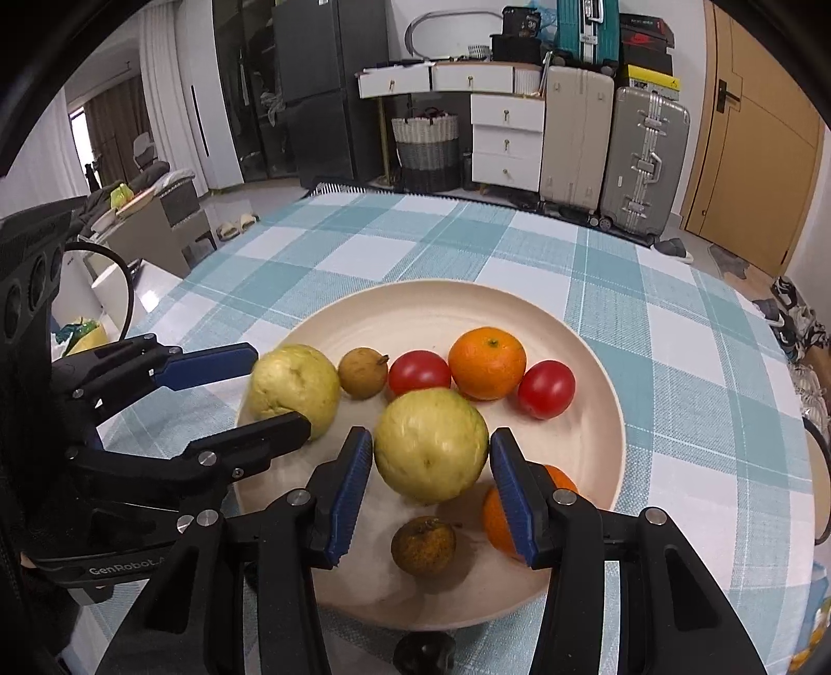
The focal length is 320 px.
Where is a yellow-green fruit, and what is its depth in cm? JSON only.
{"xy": [431, 436], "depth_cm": 10.7}
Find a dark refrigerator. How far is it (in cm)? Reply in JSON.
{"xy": [344, 139], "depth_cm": 146.3}
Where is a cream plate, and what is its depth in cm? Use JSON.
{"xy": [393, 320], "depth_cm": 22.2}
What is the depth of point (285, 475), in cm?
14.3
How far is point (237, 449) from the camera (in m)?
0.098
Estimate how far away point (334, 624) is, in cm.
10.3
